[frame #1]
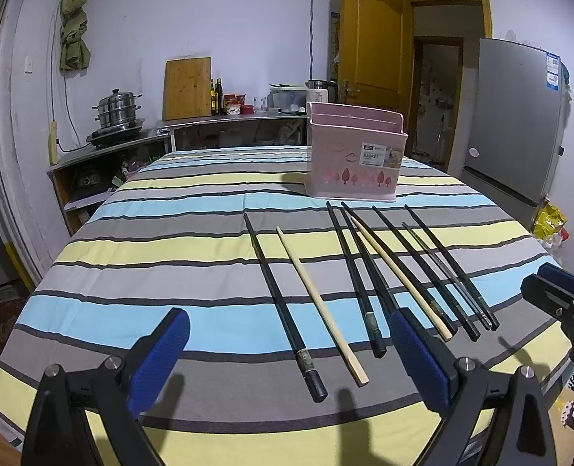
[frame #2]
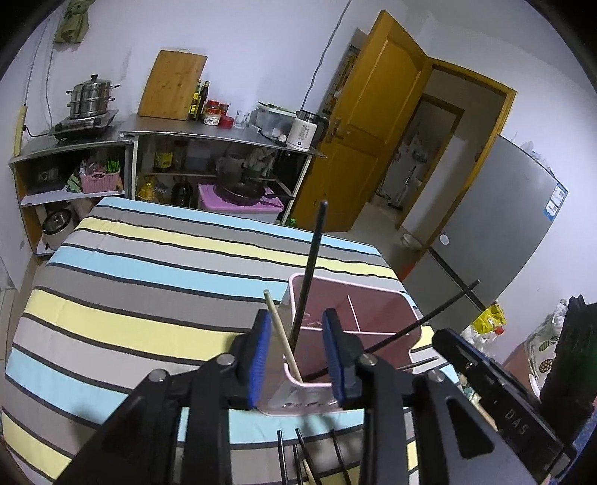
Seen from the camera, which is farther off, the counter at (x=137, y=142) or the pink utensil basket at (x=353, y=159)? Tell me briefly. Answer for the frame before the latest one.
The counter, by depth.
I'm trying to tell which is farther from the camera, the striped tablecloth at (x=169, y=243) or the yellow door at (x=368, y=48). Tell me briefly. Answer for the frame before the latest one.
The yellow door.
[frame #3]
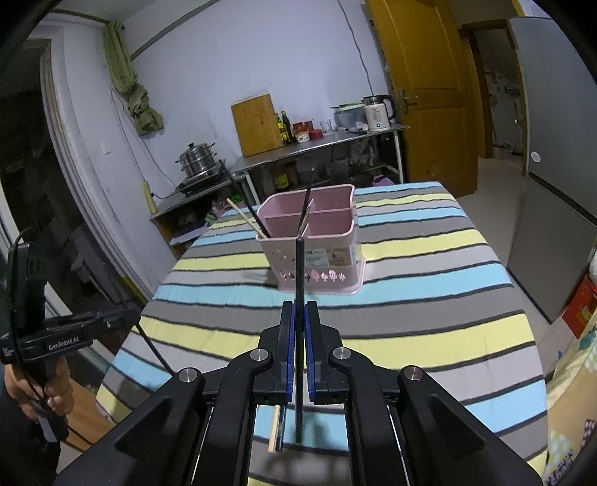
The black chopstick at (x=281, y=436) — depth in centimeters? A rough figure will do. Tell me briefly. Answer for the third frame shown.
The depth is 20 centimeters.
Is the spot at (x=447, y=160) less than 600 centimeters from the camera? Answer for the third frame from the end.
yep
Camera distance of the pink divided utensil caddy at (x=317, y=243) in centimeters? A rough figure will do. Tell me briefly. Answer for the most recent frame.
31 centimeters from the camera.
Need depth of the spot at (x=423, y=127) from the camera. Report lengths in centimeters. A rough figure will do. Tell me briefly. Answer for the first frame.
327 centimeters or so.
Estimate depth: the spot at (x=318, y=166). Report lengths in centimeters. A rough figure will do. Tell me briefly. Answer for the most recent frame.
Somewhere near 167 centimeters.
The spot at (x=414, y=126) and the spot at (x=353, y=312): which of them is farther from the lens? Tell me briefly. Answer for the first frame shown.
The spot at (x=414, y=126) is more distant.
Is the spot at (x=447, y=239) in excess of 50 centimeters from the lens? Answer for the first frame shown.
nope
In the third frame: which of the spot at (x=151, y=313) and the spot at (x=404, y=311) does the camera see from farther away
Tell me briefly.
The spot at (x=151, y=313) is the more distant one.
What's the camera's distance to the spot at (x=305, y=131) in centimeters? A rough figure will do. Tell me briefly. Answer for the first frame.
Approximately 183 centimeters.
